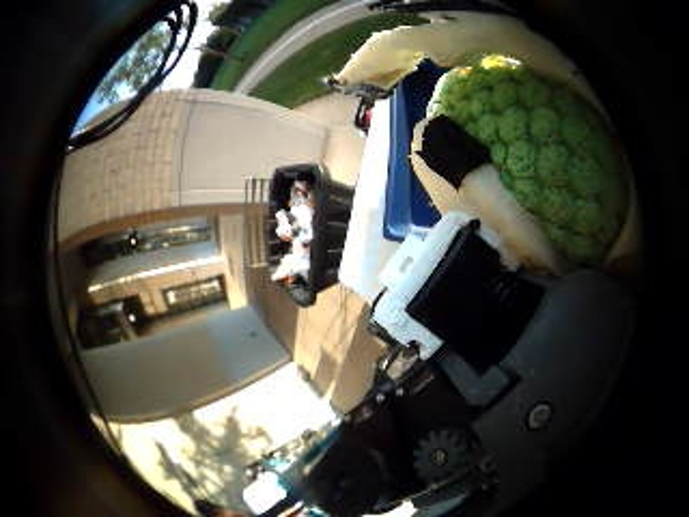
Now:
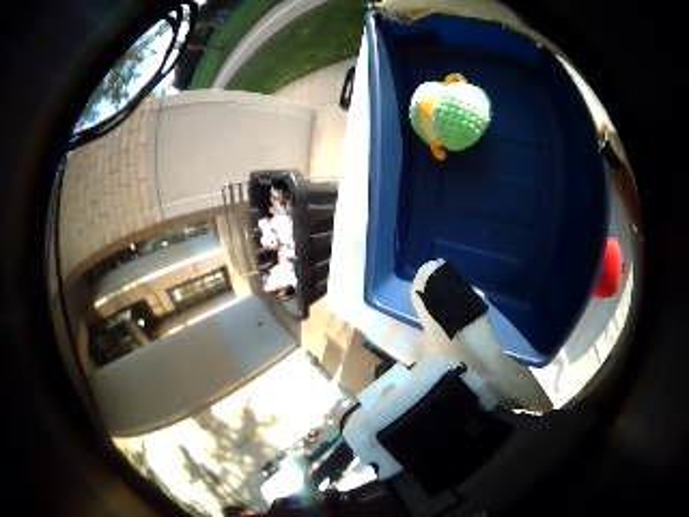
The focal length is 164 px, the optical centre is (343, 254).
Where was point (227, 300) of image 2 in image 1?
[221, 308]
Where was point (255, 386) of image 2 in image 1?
[241, 397]
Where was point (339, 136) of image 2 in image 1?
[352, 153]
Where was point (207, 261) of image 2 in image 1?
[206, 267]
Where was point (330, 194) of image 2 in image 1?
[347, 191]
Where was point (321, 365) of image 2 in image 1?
[313, 381]
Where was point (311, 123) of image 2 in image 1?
[325, 140]
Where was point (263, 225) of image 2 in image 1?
[280, 216]
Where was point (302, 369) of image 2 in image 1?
[292, 383]
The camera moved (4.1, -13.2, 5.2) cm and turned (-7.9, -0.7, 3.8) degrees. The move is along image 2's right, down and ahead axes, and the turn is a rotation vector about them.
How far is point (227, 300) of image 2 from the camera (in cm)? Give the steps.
Match in image 1: (221, 308)
Lens distortion: too large to triangulate
Depth by eye ≈ 366.8 cm
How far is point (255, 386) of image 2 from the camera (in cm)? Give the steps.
Match in image 1: (241, 397)
Lens distortion: too large to triangulate
Depth by eye ≈ 213.3 cm
